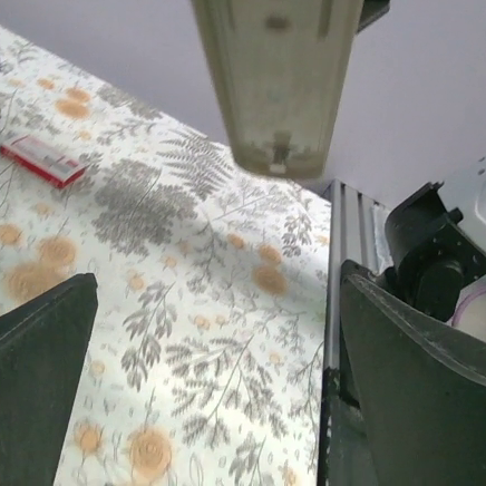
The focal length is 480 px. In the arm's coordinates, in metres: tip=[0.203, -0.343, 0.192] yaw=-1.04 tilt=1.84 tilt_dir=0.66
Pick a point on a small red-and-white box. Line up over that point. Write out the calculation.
Small red-and-white box: pixel (28, 151)
Spot straight below the gripper: below the picture
Gap right in the picture ≈ -0.130 m
Gap up in the picture ≈ 0.296 m
Picture right, in the arm's axes = (cos(yaw), sin(yaw)) = (cos(-1.04), sin(-1.04)) = (0.506, -0.862)
Picture up, in the arm's axes = (-sin(yaw), cos(yaw)) = (0.862, 0.506)
Move = gap right × picture right + gap up × picture up = -0.130 × (0.506, -0.862) + 0.296 × (0.862, 0.506) = (0.189, 0.262) m
Goal = tip + move = (0.203, -0.343) + (0.189, 0.262) = (0.392, -0.081) m
Length of the move = √(0.189² + 0.262²) = 0.323 m
Lined up before moving (within 0.02 m)? 0.323 ≥ 0.02, so no
